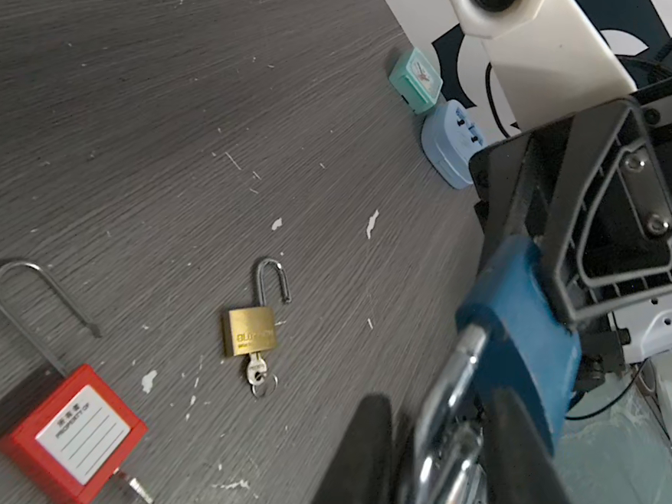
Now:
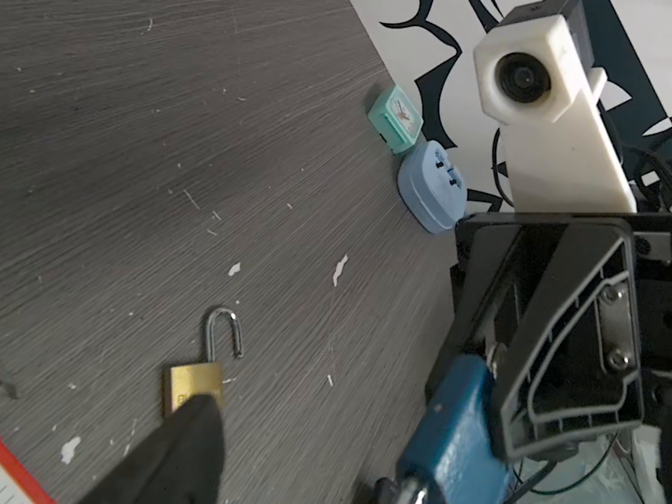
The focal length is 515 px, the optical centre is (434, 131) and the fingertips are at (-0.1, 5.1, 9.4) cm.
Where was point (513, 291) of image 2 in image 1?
[538, 192]
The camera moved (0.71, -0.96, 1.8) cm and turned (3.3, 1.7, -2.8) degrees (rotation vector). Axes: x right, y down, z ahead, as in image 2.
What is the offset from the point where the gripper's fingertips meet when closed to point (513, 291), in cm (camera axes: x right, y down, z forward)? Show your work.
Match in image 1: (538, 192)
Lens distortion: small, but non-square pixels can throw off triangulation
Estimated depth ≈ 17.5 cm
Right of the camera ≈ 2.7 cm
Down from the camera ≈ 5.1 cm
Offset = (right, down, depth) − fingertips = (2.7, 5.1, 17.5) − (-0.1, 5.1, 9.4) = (2.8, 0.0, 8.1) cm
Between the fingers? no
